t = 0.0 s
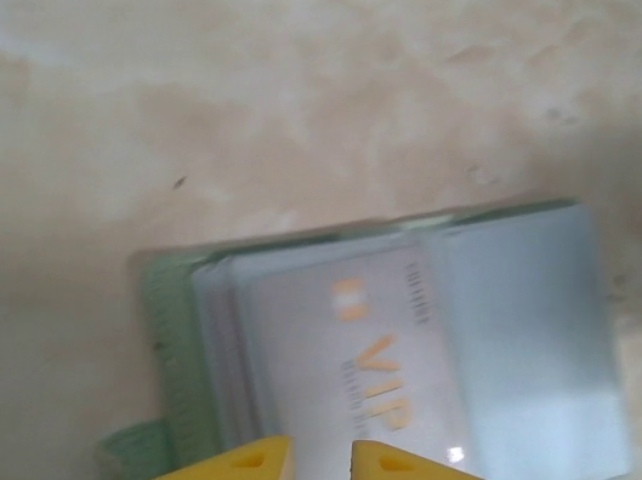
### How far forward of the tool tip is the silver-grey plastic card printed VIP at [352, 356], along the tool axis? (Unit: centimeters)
4.6 centimetres

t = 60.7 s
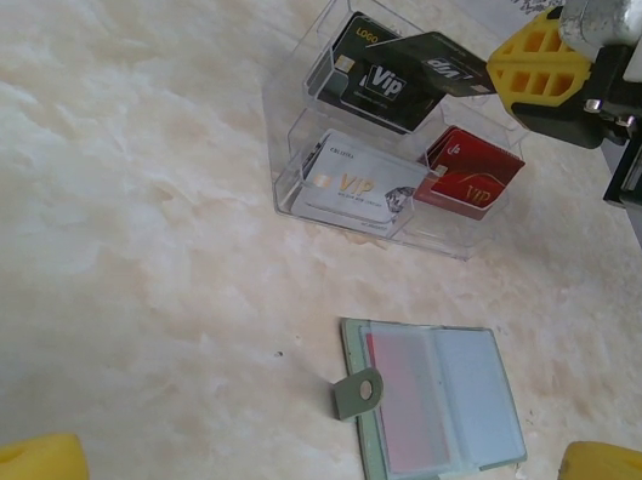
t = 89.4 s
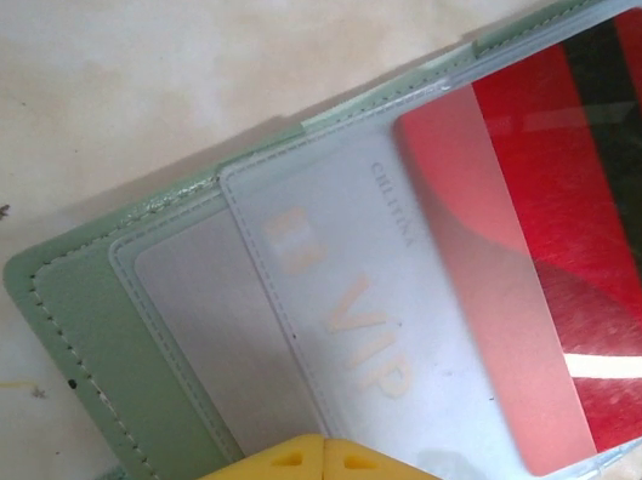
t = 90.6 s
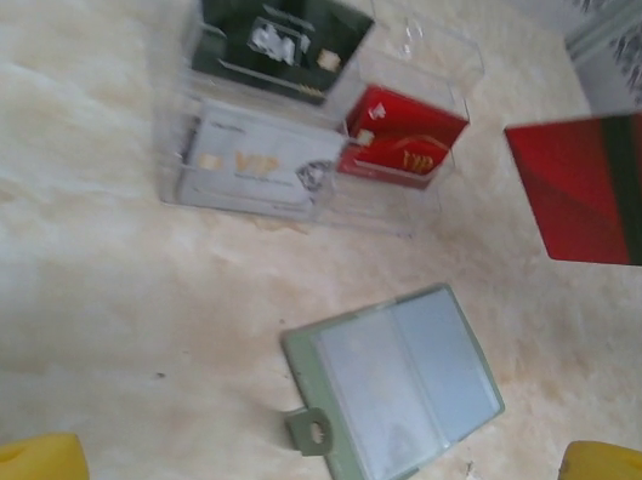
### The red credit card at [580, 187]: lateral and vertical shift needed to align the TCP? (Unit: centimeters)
10.7 centimetres right; 2.3 centimetres up

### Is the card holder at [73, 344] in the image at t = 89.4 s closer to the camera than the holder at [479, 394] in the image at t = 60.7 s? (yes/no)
yes

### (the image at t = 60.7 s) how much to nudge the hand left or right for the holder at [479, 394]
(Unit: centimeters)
11.4 centimetres right

